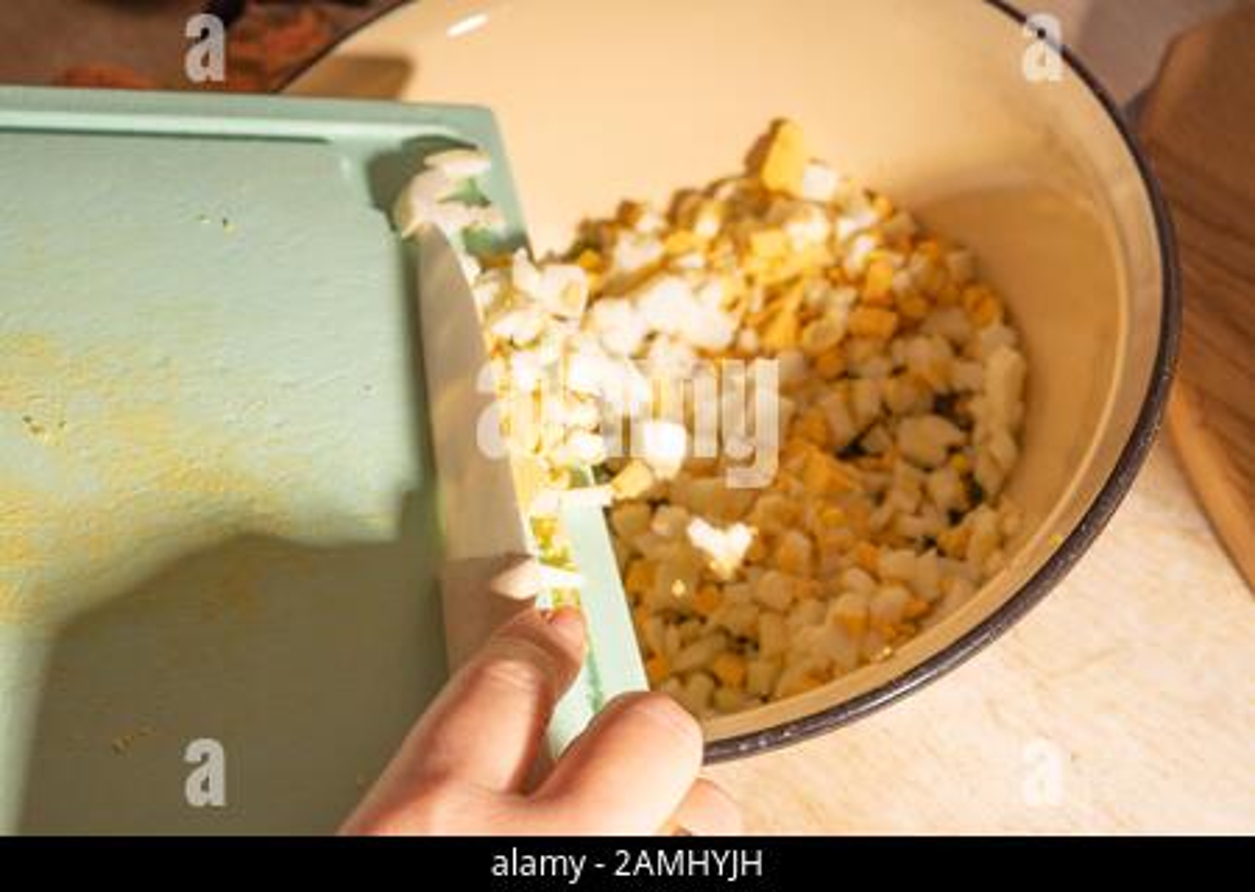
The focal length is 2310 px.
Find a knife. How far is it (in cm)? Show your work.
Position in the image: (500, 511)
Endpoints: (422, 232), (584, 723)
Apparent span = √((584 − 422)² + (723 − 232)²) = 517 px
Actual span ≈ 14.0 cm
Depth = focal length × actual span ÷ apparent span = 2310 × 14.0 ÷ 517 = 62.6 cm
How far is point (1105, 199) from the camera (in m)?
0.713
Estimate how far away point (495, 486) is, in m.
0.622
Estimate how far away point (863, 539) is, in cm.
75.2
